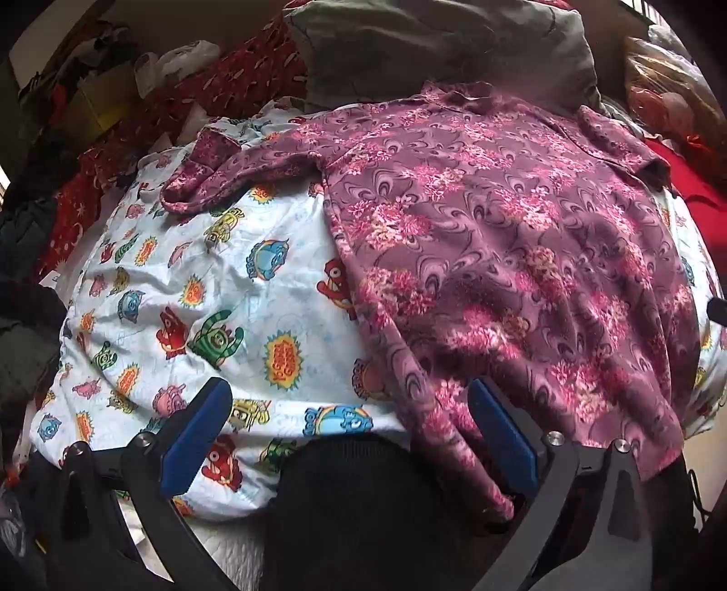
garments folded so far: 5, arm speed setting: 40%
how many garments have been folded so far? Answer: 5 garments
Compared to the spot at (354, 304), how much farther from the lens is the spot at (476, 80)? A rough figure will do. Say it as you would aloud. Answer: One hundred twenty-six millimetres.
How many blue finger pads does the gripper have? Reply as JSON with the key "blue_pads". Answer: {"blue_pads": 2}
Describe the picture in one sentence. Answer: A gripper with two blue-padded fingers faces a purple floral garment spread over a white cartoon-print sheet, with a large grey pillow behind it and clutter around the edges.
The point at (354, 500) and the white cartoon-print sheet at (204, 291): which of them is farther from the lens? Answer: The white cartoon-print sheet.
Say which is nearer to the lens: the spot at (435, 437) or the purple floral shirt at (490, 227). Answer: The spot at (435, 437).
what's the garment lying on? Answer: a cartoon-print sheet
